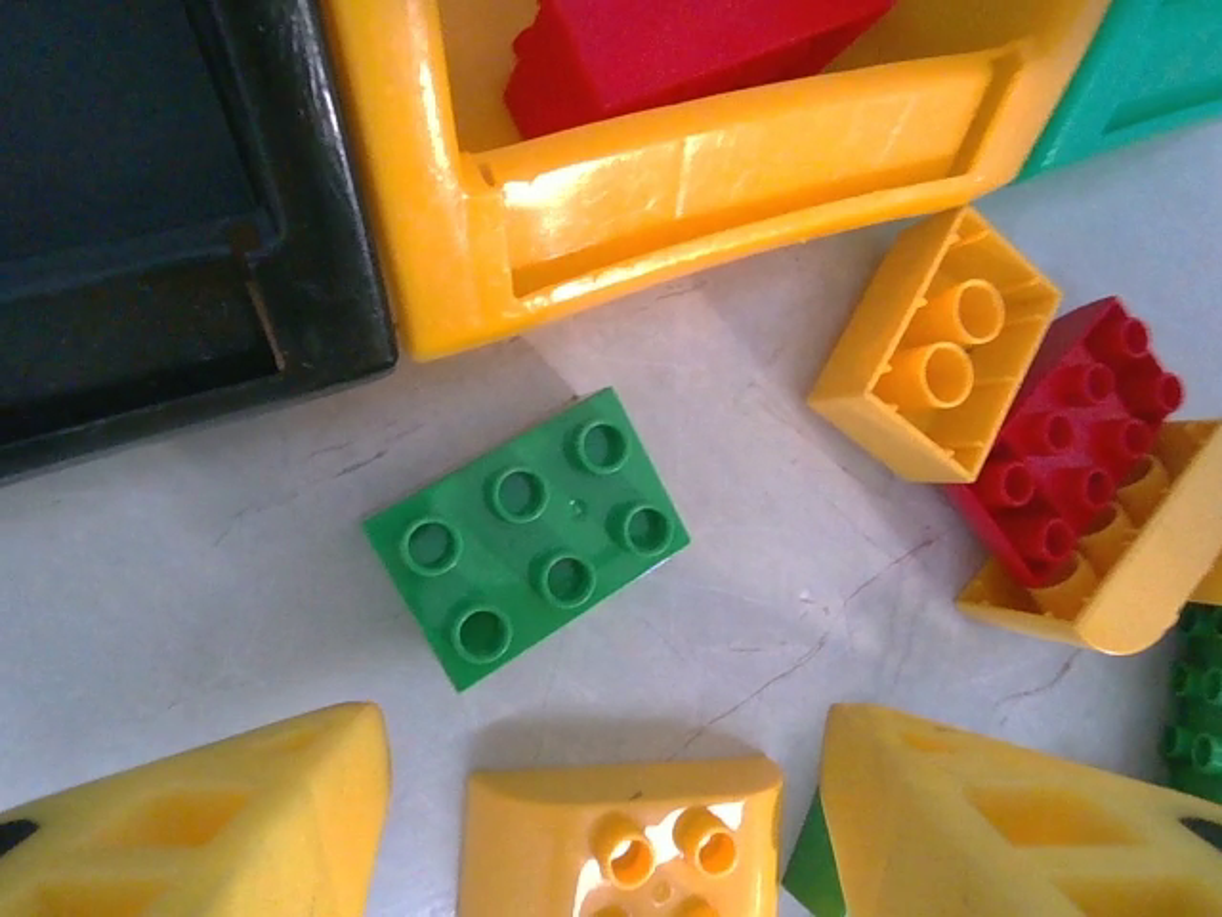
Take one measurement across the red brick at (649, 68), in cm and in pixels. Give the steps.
Actual size: about 5.8 cm
Edge pixels: (512, 68), (823, 68)
Size in pixels = 823 - 512 = 311 px
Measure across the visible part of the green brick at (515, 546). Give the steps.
Actual size: about 4.7 cm
Edge pixels: (409, 608), (653, 468)
Size in pixels = sqrt((653 - 409)^2 + (608 - 468)^2) = 281 px
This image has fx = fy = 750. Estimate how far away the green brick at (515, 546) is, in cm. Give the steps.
Distance = focal length * actual size / size in pixels = 750 * 4.7 / 281 = 12.5 cm
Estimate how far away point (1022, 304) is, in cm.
15.9
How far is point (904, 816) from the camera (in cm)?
6.9
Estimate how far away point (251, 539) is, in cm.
12.7
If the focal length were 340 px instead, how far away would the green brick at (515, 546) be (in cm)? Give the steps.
Distance = focal length * actual size / size in pixels = 340 * 4.7 / 281 = 5.7 cm
